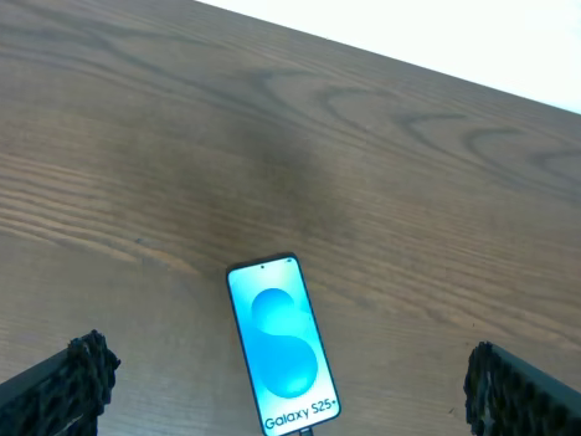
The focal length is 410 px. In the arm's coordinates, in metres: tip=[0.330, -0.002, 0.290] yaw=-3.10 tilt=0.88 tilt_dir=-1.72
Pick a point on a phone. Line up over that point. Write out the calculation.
Phone: pixel (293, 386)
Going straight down, the gripper lands at: (214, 386)
Error right in the image: about 0.070 m
Error up in the image: about 0.001 m
Image right, in the arm's axes = (cos(yaw), sin(yaw)) = (cos(-3.10), sin(-3.10)) = (-0.999, -0.042)
Image up, in the arm's axes = (-sin(yaw), cos(yaw)) = (0.042, -0.999)
Move = error right * image right + error up * image up = 0.070 * (-0.999, -0.042) + 0.001 * (0.042, -0.999) = (-0.070, -0.004) m
Target = tip + move = (0.330, -0.002) + (-0.070, -0.004) = (0.260, -0.006) m
Distance to move = sqrt((-0.070)^2 + (-0.004)^2) = 0.070 m
Lined up before the move (within 0.02 m)? 0.070 >= 0.02, so no
